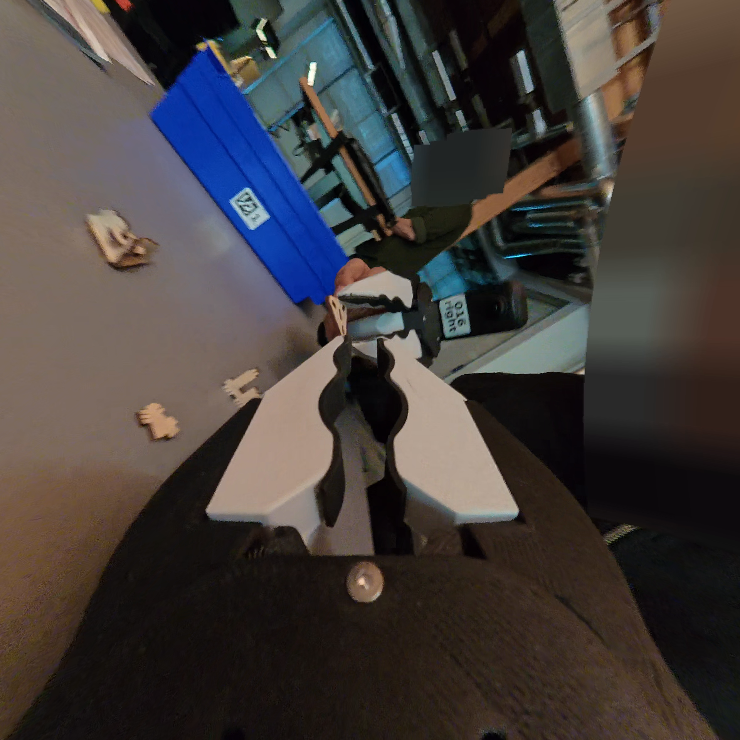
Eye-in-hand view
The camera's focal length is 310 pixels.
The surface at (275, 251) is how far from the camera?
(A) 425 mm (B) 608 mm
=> (A) 425 mm
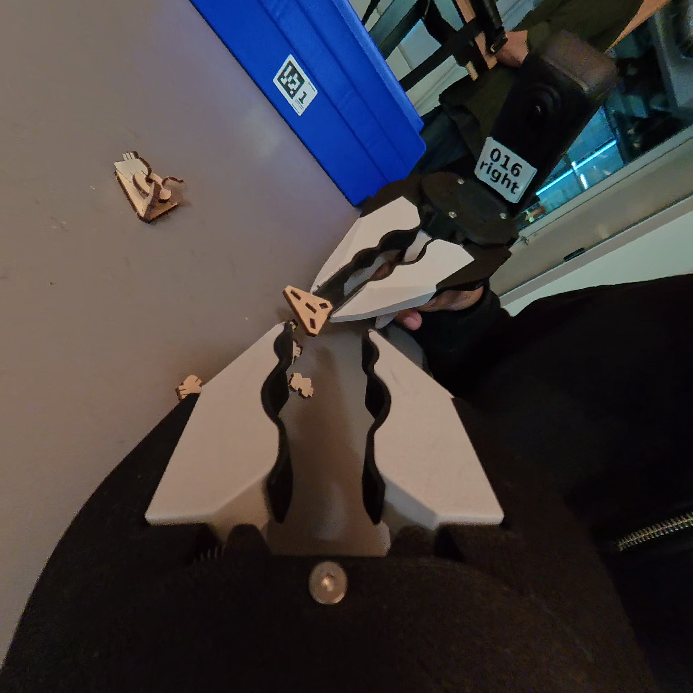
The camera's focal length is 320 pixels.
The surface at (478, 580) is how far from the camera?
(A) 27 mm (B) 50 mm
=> (B) 50 mm
